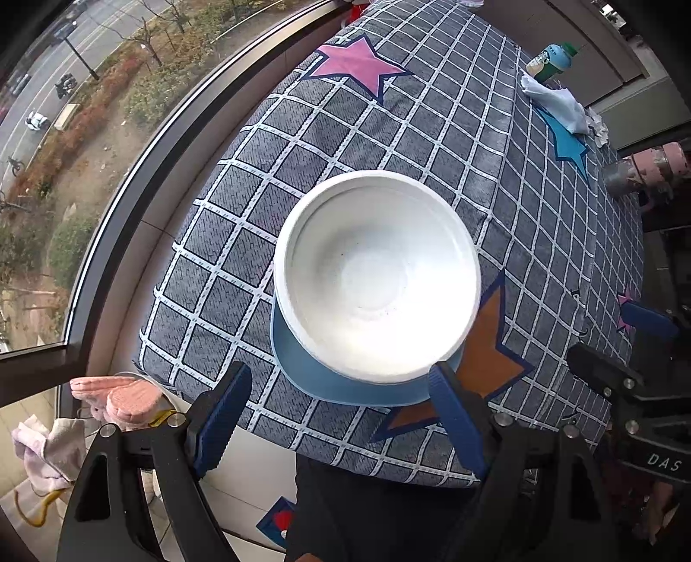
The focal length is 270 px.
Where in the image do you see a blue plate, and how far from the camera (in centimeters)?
(341, 385), 16.3 centimeters

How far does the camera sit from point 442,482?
0.203m

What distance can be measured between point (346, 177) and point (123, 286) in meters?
0.790

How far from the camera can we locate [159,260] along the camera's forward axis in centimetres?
68.0

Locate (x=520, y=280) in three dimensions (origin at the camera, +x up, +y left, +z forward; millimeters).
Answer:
(15, -192, 234)

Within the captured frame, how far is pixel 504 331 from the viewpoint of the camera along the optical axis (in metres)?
0.230

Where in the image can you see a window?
[65, 151]

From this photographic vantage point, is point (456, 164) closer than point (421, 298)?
No

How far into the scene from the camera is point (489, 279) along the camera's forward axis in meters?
0.225

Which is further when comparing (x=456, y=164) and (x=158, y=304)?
(x=456, y=164)

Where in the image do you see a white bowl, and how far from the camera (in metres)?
[377,276], 0.188 metres

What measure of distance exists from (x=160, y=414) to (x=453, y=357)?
82.2 centimetres

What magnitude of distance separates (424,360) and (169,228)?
0.825 metres

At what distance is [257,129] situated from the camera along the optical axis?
0.192 metres

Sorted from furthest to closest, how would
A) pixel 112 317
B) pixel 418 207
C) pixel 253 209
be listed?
pixel 112 317 → pixel 253 209 → pixel 418 207

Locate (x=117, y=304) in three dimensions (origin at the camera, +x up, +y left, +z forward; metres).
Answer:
(-0.028, 0.674, 0.598)

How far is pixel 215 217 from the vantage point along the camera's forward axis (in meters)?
0.189

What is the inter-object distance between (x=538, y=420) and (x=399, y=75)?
17.67 inches

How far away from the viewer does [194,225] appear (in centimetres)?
18.7

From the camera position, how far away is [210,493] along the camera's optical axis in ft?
2.245

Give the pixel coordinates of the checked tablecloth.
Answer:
(388, 129)
